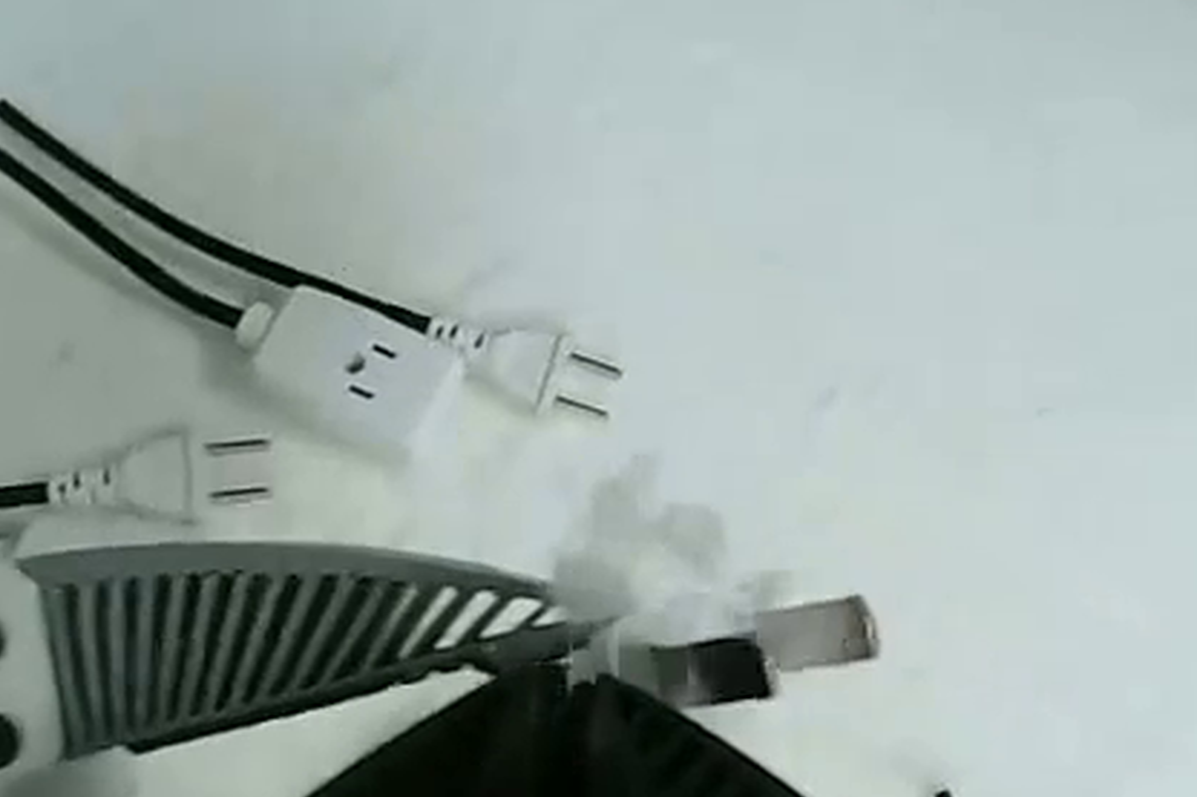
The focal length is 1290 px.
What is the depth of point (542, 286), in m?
0.359
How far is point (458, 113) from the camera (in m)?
0.366
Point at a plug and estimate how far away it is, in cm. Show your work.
Location: (346, 372)
Endpoints: (242, 318), (438, 416)
Apparent size = √((438 − 242)² + (416 − 318)²) = 219 px
True size ≈ 5.6 cm
Distance = focal length × true size ÷ apparent size = 1290 × 5.6 ÷ 219 = 33.0 cm
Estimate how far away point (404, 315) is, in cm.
34.5
